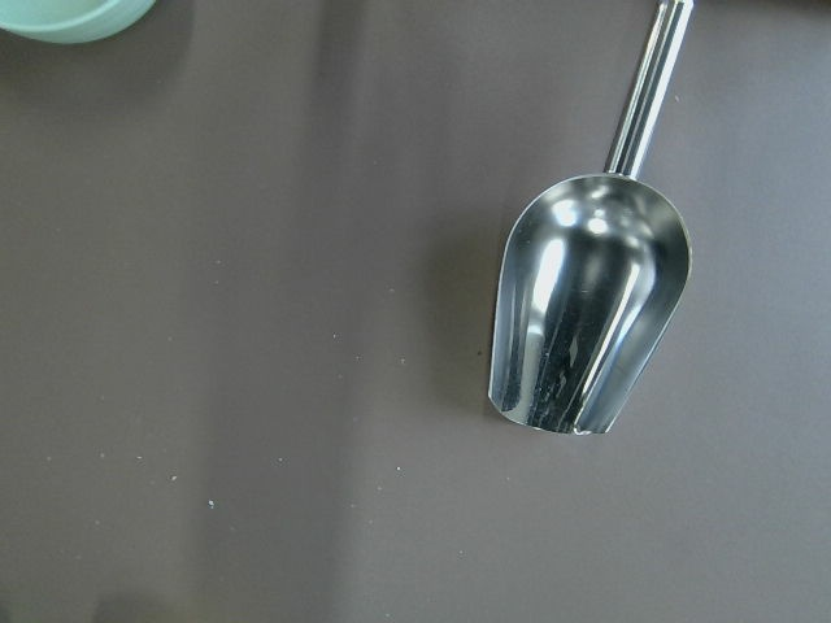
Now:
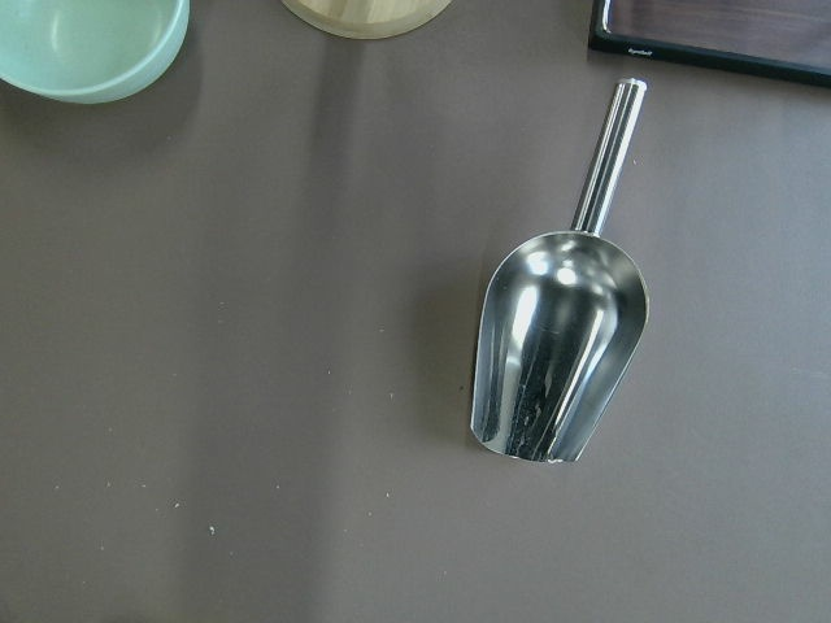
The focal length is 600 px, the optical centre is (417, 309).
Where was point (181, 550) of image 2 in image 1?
[179, 525]
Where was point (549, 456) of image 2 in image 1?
[576, 427]
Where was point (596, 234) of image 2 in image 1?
[632, 177]
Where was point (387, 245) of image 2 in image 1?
[397, 196]
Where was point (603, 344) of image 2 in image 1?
[638, 303]
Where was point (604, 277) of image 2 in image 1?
[640, 227]
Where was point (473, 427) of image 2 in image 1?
[491, 396]
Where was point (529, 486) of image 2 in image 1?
[553, 460]
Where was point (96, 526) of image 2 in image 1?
[90, 498]
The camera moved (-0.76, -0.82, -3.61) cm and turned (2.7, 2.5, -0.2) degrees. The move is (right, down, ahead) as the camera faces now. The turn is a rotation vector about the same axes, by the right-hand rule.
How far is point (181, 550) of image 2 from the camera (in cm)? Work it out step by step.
In image 1: (179, 525)
Lens distortion: small
Without the rotation = (179, 525) rotated by (-2.7, -2.5, 0.2) degrees = (143, 561)
Parallax in x = 143 − 181 = -38 px
Pixels from centre = 143 − 417 = -274 px
Depth = (focal length × move right − pixels from centre × move ahead) / parallax = (600 × (-0.76) − (-274) × (-3.61)) / (-38) = (-456 − 989.14) / (-38) = -1445.14 / (-38) = 38.0 cm
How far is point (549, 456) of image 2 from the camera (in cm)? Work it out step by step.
In image 1: (576, 427)
Lens distortion: small
Without the rotation = (576, 427) rotated by (-2.7, -2.5, 0.2) degrees = (549, 456)
Parallax in x = 549 − 549 = 0 px, too small to triangulate
Depth ≈ 37.1 cm
